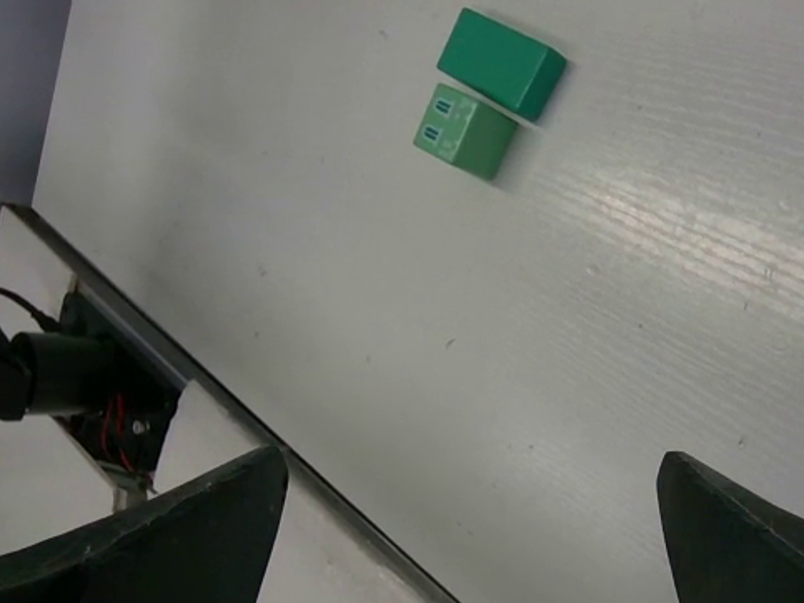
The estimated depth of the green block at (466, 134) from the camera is 28.5 cm.
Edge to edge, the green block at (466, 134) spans 4.0 cm.
